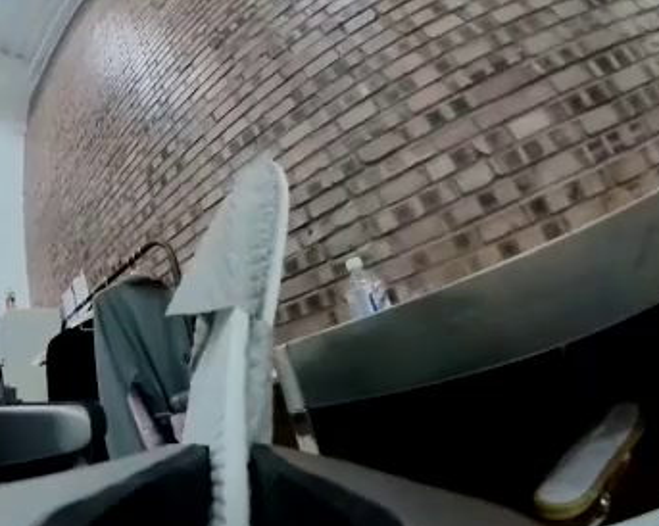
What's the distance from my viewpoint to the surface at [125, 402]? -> 46.8 cm from the camera.
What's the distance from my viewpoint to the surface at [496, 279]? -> 24.4 cm from the camera.
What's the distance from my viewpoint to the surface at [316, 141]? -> 85.0 cm from the camera.
